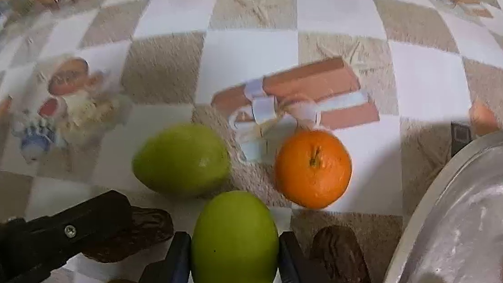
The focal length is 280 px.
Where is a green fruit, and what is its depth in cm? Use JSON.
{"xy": [236, 234], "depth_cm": 10.5}
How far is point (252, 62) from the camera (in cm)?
17.6
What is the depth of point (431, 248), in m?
0.122
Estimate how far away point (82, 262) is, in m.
0.158
